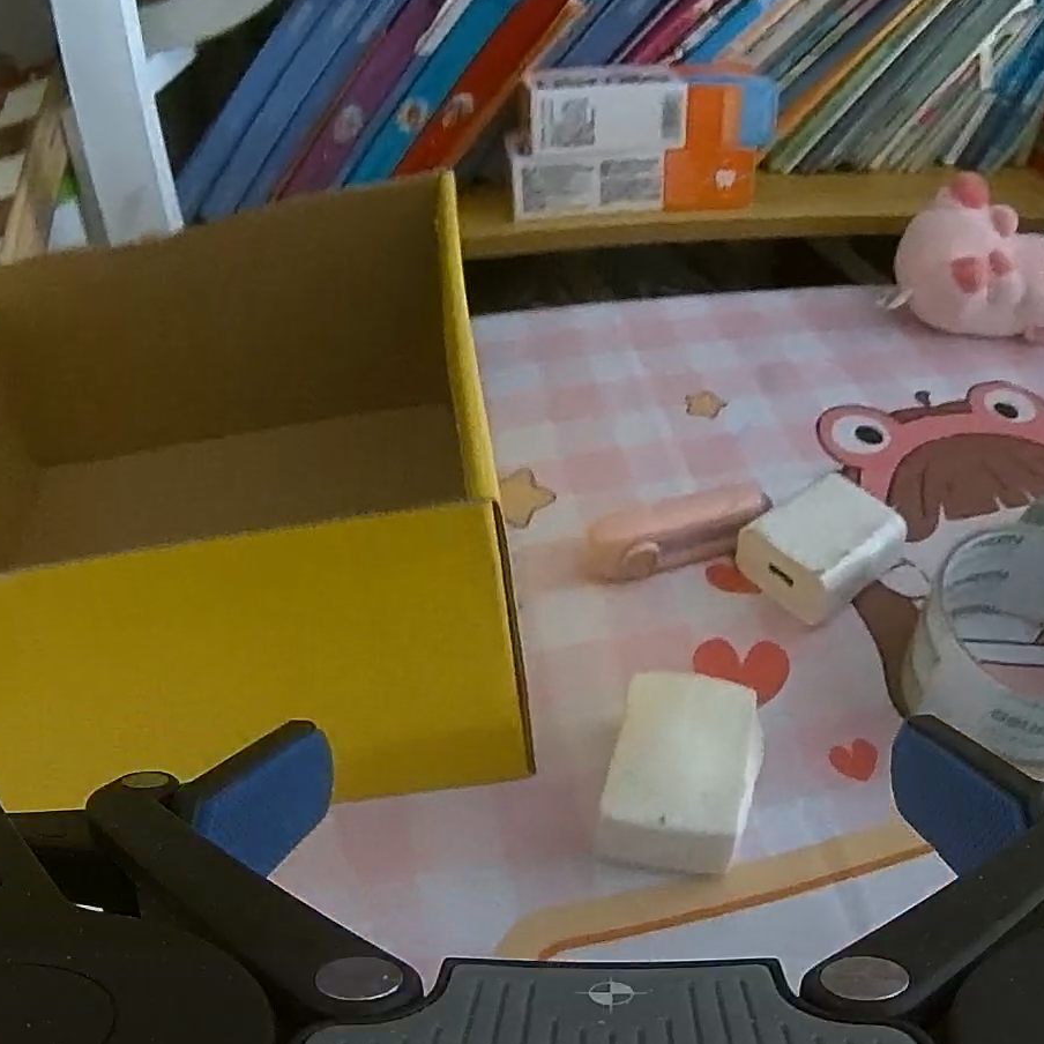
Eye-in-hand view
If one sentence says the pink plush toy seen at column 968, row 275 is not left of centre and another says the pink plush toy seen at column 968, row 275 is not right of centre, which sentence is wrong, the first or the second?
the second
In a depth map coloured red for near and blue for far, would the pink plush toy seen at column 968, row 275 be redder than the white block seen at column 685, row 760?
no
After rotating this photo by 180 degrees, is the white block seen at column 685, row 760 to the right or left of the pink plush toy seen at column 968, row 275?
right
